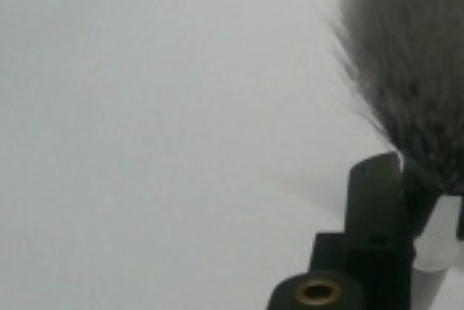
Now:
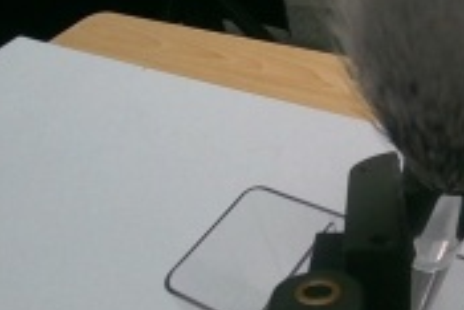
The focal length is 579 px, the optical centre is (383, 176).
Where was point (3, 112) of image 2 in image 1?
out of view
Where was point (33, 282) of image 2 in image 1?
[169, 90]
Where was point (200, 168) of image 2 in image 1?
out of view
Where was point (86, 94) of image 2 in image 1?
out of view
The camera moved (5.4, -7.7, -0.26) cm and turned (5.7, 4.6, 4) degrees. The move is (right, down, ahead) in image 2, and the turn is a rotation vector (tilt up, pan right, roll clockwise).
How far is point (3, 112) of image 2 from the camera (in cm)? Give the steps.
Match in image 1: out of view, so can't triangulate
Depth by eye: about 52.1 cm
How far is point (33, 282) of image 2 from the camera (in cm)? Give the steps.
Match in image 1: (169, 90)
Lens distortion: small
Corrected for the turn = (169, 90) rotated by (-5.7, -4.6, -4) degrees = (113, 163)
Parallax in y = 163 - 282 = -119 px
Pixels from centre = 163 - 176 = -13 px
Depth = (focal length * move down - pixels from centre * move ahead) / parallax = (579 * (-7.7) - (-13) * (-0.26)) / (-119) = (-4458.3 - 3.38) / (-119) = -4461.68 / (-119) = 37.5 cm
